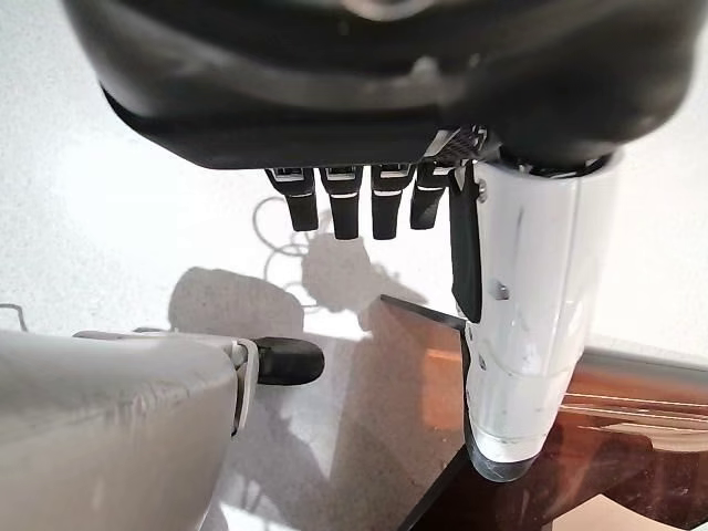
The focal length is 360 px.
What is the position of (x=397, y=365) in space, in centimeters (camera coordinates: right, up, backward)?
(5.1, -15.7, -53.7)

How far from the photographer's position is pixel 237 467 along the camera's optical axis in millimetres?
471

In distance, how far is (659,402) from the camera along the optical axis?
22.6 cm

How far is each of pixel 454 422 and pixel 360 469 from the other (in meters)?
0.153

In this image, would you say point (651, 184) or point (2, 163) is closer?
point (2, 163)

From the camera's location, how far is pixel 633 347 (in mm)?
621

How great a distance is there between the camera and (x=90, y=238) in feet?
1.601

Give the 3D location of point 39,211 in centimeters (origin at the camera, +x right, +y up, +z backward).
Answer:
(-43.7, 6.6, -48.2)

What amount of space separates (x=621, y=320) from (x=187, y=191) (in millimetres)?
741

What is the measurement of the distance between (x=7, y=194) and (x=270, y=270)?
36.1cm

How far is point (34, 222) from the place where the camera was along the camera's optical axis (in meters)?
0.479

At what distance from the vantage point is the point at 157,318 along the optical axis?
48.7 centimetres

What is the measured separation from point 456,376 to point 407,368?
0.079 meters

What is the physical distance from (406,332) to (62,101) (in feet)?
1.975

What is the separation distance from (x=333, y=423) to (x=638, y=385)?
38.3 centimetres

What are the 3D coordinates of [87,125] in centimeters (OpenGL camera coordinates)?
(-39.4, 19.3, -51.1)

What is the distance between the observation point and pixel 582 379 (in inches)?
8.53

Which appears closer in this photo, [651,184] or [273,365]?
[273,365]

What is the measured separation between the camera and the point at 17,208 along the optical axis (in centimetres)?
47.8

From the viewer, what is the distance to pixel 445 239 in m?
0.590
